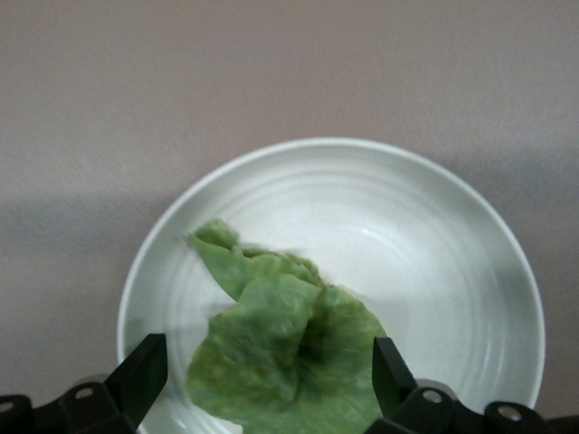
**Question:** Relative to the fingertips, is the wrinkled green lettuce at (281, 349) or the plate at (451, 254) nearer? Return JSON.
**Answer:** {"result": "wrinkled green lettuce"}

